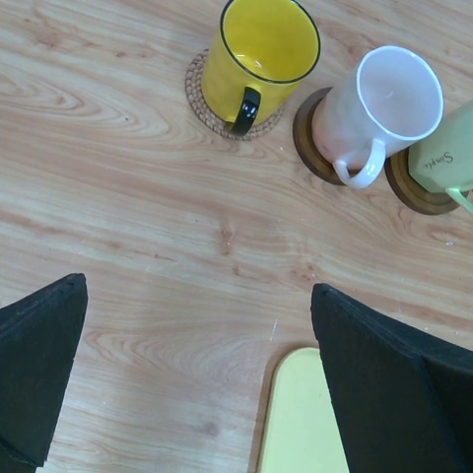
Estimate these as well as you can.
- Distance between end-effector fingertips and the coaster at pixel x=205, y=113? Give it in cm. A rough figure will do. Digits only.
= 28
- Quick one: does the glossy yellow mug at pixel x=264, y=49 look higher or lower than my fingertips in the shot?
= higher
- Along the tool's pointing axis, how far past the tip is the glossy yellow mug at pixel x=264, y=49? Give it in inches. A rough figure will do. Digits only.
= 12
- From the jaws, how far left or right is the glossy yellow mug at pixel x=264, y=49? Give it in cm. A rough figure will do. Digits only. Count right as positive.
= 6
